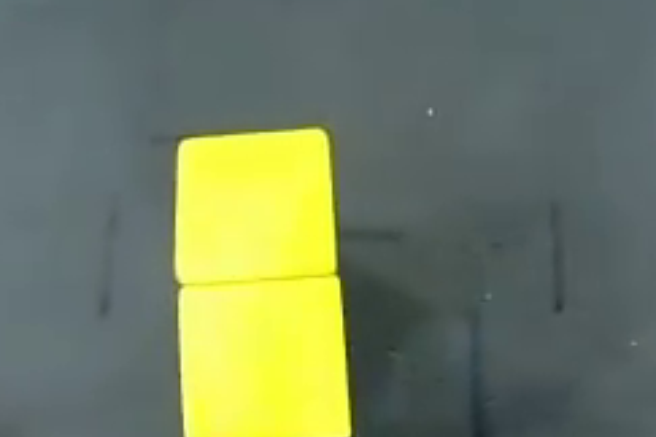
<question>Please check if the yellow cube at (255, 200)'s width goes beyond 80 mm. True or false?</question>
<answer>False</answer>
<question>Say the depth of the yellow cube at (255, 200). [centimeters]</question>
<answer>10.7</answer>
